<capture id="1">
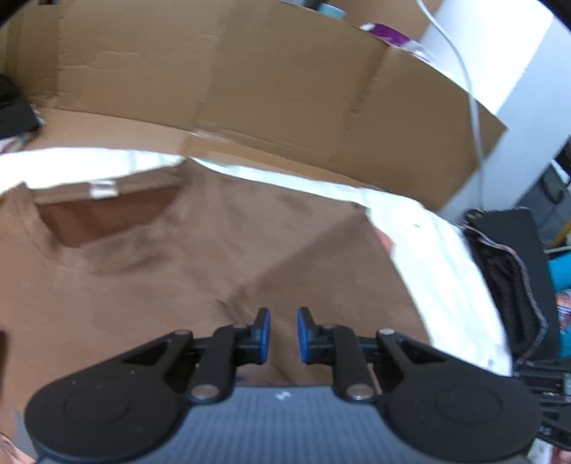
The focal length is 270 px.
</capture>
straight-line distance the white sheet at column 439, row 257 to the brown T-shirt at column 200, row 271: 28.9 cm
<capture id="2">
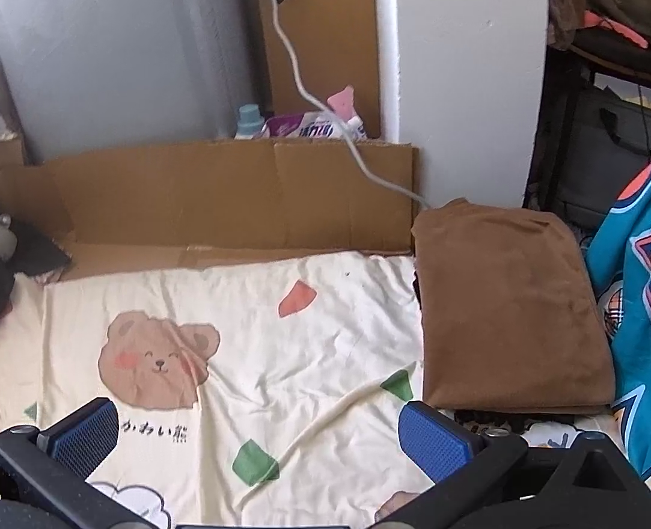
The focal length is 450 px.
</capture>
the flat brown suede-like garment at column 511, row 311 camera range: 53.0 cm
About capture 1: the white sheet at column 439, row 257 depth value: 30.0 cm
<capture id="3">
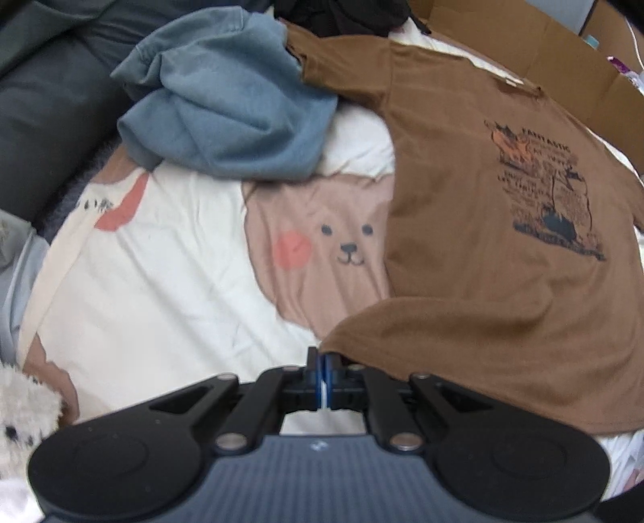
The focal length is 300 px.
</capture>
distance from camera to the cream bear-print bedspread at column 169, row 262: 23.3 cm
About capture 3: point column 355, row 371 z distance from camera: 10.2 cm
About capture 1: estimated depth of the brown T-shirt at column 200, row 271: 18.1 cm
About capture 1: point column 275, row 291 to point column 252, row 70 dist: 27.9 cm
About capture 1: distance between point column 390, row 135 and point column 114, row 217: 35.8 cm
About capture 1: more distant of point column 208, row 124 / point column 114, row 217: Point column 208, row 124
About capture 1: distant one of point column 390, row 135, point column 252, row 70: Point column 390, row 135
